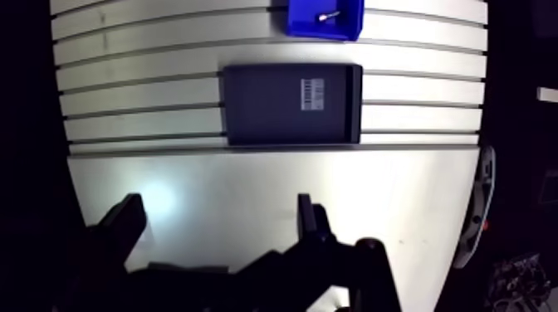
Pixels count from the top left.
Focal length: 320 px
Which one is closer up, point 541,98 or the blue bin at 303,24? blue bin at 303,24
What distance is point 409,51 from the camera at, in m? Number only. 0.463
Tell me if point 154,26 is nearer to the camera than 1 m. yes
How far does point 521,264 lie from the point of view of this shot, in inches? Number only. 66.1
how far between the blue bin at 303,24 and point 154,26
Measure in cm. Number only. 24.0
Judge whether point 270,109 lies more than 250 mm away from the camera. yes
